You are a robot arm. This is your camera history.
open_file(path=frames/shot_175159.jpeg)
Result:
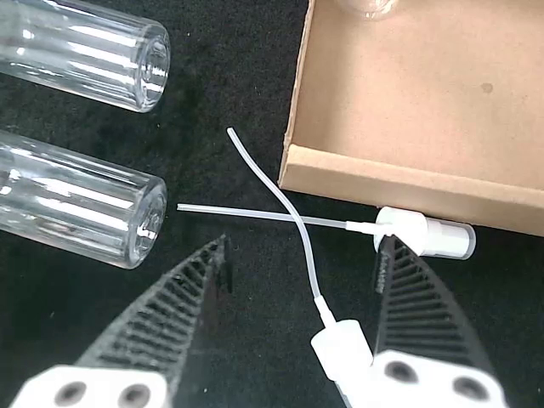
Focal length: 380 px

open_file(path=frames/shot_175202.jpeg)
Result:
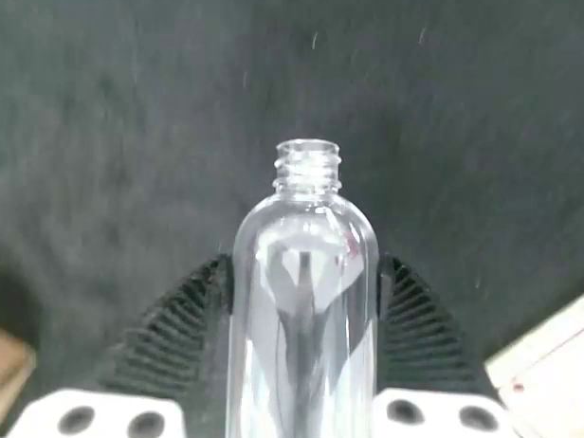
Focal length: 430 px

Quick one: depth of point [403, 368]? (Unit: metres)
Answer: about 0.090 metres
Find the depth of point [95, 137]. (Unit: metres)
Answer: about 0.151 metres
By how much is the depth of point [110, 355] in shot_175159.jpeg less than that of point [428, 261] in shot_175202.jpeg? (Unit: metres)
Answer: 0.077 metres
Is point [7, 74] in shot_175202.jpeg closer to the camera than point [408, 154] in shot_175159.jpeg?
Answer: yes
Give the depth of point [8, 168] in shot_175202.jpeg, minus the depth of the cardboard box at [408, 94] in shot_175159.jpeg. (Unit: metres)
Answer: -0.049 metres
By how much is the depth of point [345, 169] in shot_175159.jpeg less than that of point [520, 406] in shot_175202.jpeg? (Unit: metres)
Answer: 0.025 metres
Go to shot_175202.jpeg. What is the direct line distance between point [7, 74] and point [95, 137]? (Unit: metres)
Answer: about 0.035 metres
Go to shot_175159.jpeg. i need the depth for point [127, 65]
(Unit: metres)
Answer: about 0.167 metres
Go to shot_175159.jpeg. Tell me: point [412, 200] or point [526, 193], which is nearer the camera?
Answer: point [526, 193]
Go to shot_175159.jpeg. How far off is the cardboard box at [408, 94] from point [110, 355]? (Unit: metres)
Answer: about 0.187 metres
